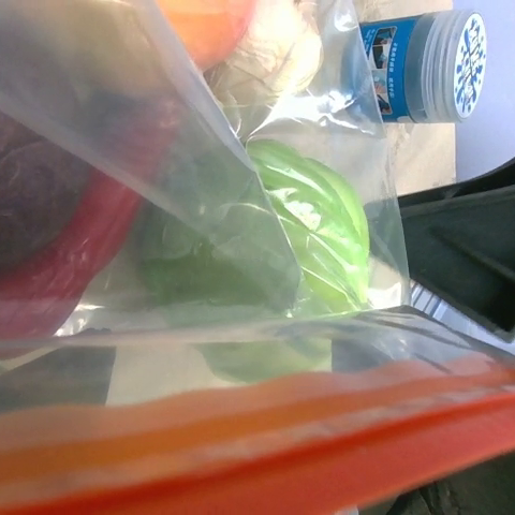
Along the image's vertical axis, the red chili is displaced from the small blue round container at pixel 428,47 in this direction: down.
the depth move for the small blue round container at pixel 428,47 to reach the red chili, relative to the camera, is closer
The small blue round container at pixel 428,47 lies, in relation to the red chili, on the right side of it in the image.
